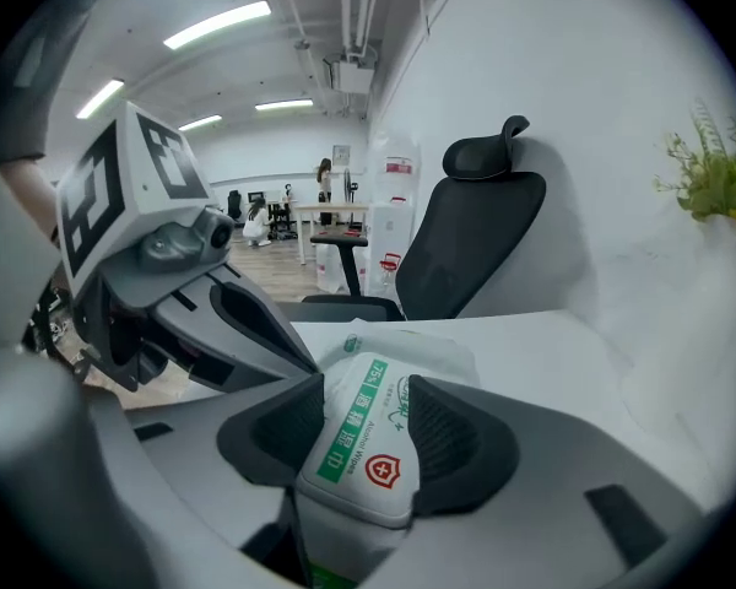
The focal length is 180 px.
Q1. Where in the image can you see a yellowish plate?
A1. I can't spot any yellowish plate.

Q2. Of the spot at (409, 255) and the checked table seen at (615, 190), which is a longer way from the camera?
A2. I don't see the checked table anywhere in the frame.

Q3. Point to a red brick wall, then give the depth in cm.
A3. I don't see any red brick wall in this image.

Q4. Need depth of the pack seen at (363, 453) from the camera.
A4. 8.3 centimetres.

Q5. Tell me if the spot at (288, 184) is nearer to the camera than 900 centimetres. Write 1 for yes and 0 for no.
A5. 1

